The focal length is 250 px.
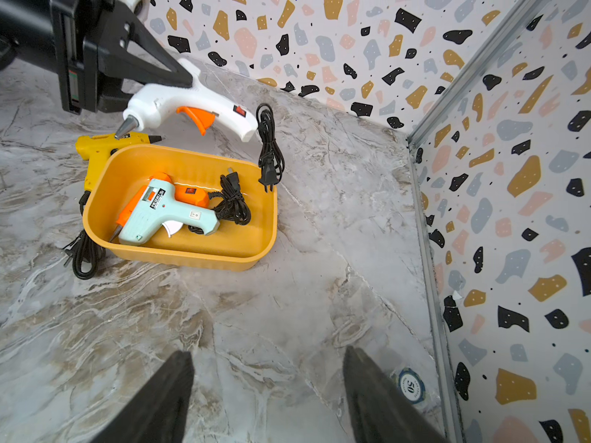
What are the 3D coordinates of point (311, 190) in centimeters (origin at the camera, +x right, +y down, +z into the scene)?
(2.9, -5.6, 49.2)

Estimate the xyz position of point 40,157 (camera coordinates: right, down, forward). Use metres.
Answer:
(-0.407, -0.095, 0.353)

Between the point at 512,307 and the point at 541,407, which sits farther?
the point at 512,307

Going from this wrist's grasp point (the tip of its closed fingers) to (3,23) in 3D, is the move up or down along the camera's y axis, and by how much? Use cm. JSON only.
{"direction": "up", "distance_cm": 18.3}

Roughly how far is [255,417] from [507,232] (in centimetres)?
45.8

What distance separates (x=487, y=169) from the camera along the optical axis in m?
0.50

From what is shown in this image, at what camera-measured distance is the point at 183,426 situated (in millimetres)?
84

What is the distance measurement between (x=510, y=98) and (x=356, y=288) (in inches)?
17.18

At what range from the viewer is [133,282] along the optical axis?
31.5cm

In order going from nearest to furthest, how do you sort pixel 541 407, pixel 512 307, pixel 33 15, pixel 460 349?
pixel 33 15 < pixel 541 407 < pixel 512 307 < pixel 460 349

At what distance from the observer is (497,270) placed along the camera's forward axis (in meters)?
0.43

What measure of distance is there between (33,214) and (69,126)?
0.560ft

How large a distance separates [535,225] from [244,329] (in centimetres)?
44.6

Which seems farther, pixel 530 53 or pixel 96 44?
pixel 530 53

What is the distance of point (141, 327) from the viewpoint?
0.29 m

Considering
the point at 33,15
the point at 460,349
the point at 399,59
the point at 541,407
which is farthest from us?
the point at 399,59

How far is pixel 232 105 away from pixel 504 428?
52.0 centimetres

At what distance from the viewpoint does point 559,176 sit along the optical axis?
0.40 meters

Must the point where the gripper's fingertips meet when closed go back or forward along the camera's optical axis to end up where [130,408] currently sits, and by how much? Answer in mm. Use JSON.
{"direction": "back", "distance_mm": 34}

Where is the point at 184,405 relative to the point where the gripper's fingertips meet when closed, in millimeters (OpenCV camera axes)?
(-30, 10, -11)

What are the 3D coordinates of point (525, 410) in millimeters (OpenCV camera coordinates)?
(290, 225, 351)

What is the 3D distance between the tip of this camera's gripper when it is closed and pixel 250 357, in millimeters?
256

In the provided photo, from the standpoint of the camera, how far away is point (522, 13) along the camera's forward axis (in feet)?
1.64

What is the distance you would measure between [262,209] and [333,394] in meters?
0.27

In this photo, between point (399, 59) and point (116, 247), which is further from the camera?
point (399, 59)

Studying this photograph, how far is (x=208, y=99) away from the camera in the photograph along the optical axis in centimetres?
24.9

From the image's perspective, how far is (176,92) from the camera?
0.750 feet
